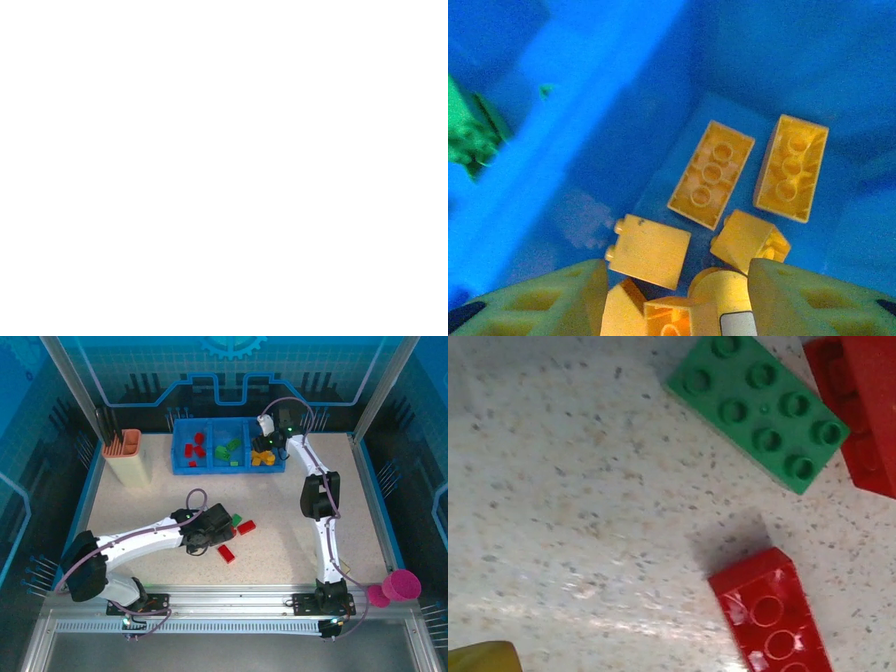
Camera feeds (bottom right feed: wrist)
If the jaws kept going straight ahead, would they pass within 2 cm of the lone red brick seen at (773, 634)? Write 1 for yes and 0 for no. -> 0
depth from camera for the lone red brick seen at (773, 634)
Roughly is fine. -> 17 cm.
